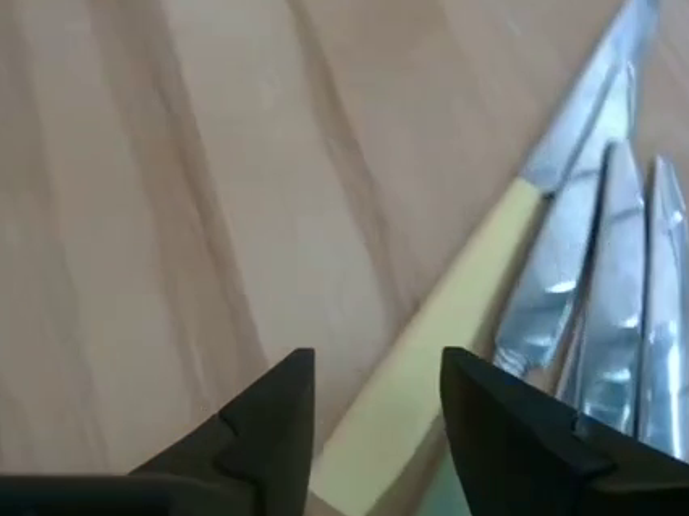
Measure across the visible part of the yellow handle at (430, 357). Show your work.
Actual size: about 11.1 cm
Edge pixels: (332, 504), (541, 195)
Size in the image = sqrt((541 - 332)^2 + (504 - 195)^2) = 373 px
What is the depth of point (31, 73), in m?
0.166
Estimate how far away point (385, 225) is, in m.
0.158
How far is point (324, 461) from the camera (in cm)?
13.8
